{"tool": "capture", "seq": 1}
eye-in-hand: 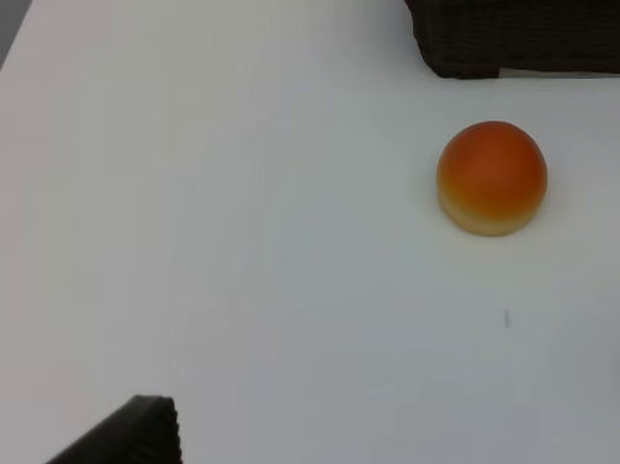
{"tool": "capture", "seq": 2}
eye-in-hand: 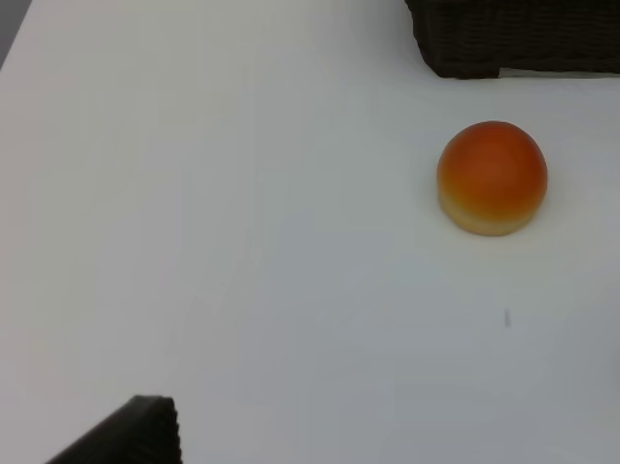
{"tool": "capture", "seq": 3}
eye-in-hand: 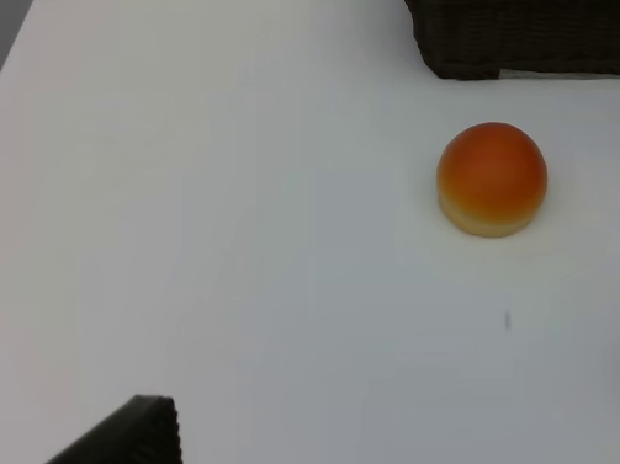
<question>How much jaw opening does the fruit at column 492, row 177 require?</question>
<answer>~0.064 metres</answer>
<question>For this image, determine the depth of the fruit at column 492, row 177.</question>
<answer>~0.423 metres</answer>
